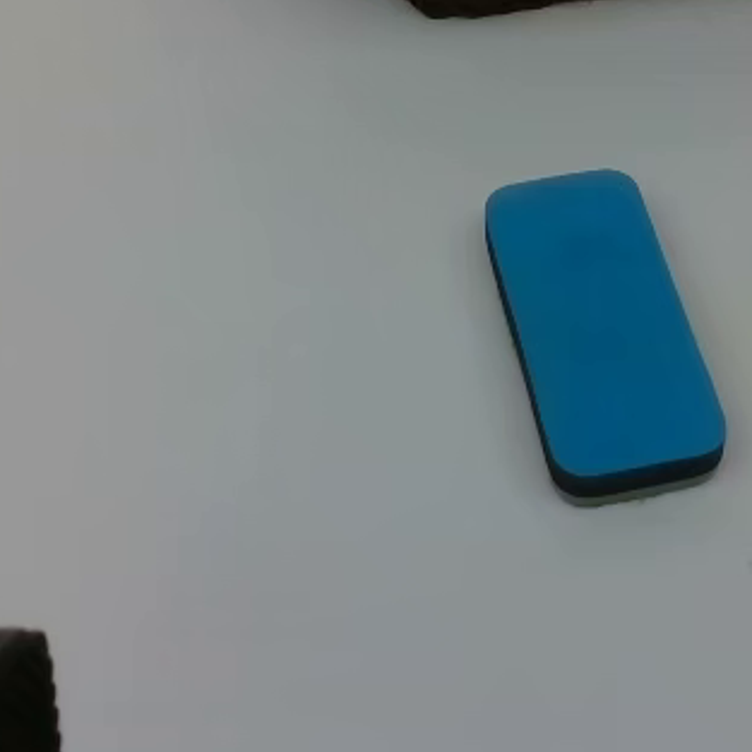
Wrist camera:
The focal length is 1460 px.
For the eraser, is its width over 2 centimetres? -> Yes
